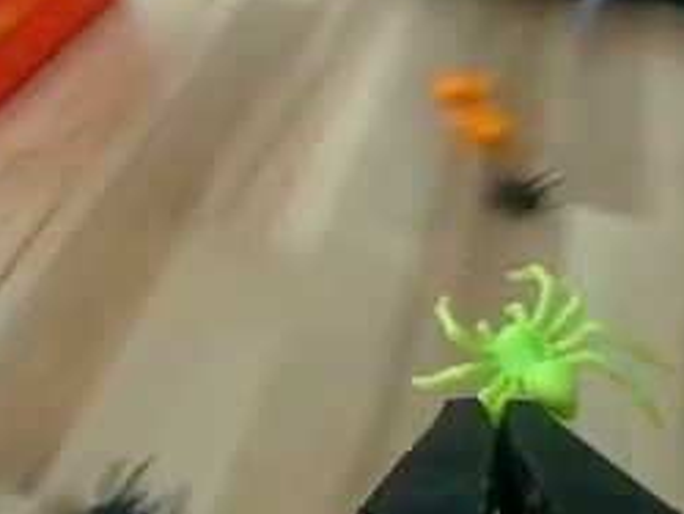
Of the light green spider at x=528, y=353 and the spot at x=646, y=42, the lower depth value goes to the light green spider at x=528, y=353.
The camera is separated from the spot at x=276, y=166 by 34.6 cm.
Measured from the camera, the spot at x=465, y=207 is 33.8 cm away.
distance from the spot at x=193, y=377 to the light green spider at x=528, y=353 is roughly 17.1 cm
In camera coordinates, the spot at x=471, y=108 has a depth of 38.5 cm.
